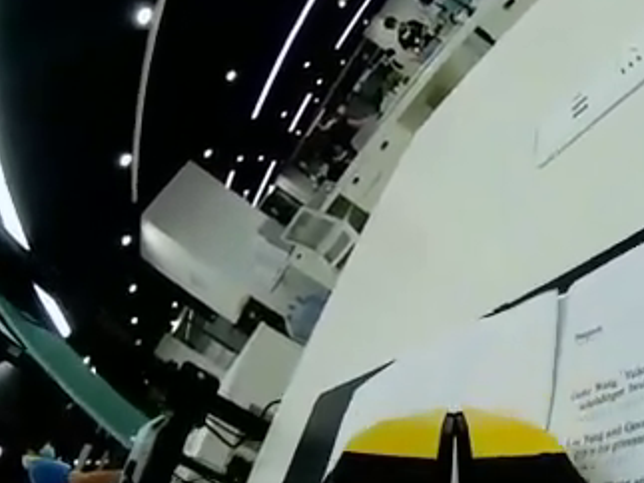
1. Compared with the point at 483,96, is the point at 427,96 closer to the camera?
no
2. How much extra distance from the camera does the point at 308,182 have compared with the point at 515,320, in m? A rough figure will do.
5.2
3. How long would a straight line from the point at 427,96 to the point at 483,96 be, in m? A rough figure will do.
2.3
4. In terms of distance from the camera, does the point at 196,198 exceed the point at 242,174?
no
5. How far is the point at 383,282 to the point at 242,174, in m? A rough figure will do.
5.4
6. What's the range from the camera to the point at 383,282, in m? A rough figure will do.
0.4
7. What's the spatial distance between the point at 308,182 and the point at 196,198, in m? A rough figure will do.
1.4
